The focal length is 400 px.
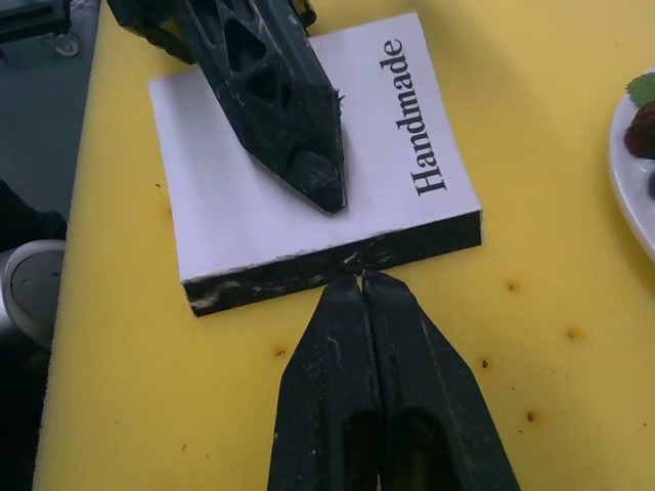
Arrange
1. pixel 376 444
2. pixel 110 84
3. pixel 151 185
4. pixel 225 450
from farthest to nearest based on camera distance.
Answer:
pixel 110 84 → pixel 151 185 → pixel 225 450 → pixel 376 444

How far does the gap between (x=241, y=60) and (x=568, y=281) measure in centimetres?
10.6

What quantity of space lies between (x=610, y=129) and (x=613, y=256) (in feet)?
0.13

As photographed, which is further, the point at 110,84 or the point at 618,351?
the point at 110,84

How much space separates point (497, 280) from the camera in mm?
107

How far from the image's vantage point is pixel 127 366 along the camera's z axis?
0.346 ft

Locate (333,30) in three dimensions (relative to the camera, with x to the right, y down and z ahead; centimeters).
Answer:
(0.2, -8.9, 16.5)

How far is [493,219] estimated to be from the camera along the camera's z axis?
11.7cm

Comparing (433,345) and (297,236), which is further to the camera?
(297,236)

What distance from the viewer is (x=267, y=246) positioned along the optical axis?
4.25 inches

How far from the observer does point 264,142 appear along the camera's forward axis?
0.11 m

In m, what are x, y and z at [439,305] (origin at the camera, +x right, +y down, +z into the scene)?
(0.029, 0.017, 0.106)

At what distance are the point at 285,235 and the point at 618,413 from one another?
91mm

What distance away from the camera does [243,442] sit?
9.4 centimetres

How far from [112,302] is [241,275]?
42 millimetres

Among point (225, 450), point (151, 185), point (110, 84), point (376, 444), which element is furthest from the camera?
point (110, 84)

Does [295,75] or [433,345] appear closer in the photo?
[433,345]

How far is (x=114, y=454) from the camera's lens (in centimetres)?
9.6

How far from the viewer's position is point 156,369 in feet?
0.34

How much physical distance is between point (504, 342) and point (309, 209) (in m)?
0.06

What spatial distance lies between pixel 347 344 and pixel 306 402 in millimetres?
12

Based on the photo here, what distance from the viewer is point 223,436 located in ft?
0.31

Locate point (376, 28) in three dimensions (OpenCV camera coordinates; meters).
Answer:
(0.015, -0.069, 0.127)
